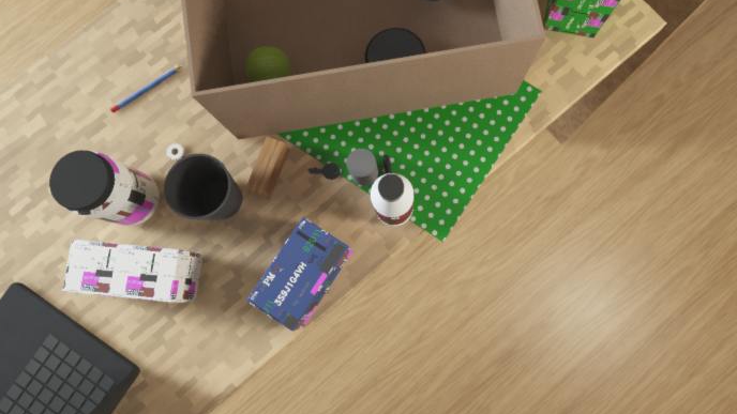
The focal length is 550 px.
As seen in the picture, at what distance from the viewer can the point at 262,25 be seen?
812 millimetres

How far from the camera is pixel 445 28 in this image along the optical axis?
31.16 inches

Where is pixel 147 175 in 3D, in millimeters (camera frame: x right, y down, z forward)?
(-304, -43, 771)

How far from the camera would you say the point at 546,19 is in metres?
0.763

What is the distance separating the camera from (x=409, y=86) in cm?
68.5

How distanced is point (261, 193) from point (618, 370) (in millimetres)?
1177

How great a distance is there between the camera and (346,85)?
0.653 meters

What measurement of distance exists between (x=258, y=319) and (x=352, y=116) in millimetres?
305

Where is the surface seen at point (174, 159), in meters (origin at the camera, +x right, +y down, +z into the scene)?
(-0.273, -0.066, 0.788)

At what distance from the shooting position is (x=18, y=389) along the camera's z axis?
741 mm

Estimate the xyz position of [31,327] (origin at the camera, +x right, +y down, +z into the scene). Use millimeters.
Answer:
(-448, 161, 754)

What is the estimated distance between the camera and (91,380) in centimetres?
73.7

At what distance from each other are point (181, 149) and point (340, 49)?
266mm

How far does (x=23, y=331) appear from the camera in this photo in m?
0.754

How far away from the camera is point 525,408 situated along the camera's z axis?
1.452m
